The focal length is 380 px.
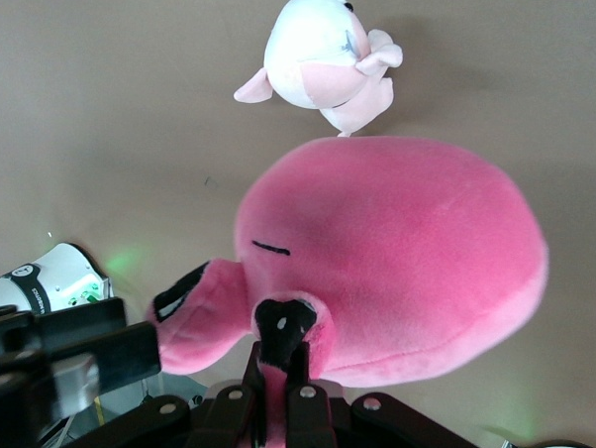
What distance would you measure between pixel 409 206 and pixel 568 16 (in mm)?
346

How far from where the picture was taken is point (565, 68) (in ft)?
1.292

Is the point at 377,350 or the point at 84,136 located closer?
the point at 377,350

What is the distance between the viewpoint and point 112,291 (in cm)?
93.0

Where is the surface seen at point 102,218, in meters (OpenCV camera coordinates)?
(-0.425, -0.012, 0.837)

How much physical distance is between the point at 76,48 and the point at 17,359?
69.4 cm

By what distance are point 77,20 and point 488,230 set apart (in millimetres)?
749

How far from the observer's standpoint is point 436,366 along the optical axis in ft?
0.618

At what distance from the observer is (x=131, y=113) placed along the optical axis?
2.244 ft

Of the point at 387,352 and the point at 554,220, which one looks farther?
the point at 554,220

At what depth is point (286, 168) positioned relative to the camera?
0.726 ft

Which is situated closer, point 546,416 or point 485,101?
point 485,101

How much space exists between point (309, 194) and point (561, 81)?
1.194 ft

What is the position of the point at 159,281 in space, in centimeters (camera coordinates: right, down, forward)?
(-29.8, 12.5, 83.3)

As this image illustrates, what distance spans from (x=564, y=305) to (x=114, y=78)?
780 millimetres

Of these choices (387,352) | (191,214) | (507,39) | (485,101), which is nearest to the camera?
(387,352)

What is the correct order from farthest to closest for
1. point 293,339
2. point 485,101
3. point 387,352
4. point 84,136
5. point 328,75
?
point 84,136
point 485,101
point 328,75
point 387,352
point 293,339

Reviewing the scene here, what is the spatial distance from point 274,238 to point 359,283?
0.050 metres

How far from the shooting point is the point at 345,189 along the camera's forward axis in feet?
0.670

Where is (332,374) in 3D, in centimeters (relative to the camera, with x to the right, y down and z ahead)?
(1.6, 7.2, 18.3)

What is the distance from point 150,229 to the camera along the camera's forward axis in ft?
2.558

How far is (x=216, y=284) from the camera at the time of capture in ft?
0.650

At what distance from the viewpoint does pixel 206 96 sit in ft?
1.974
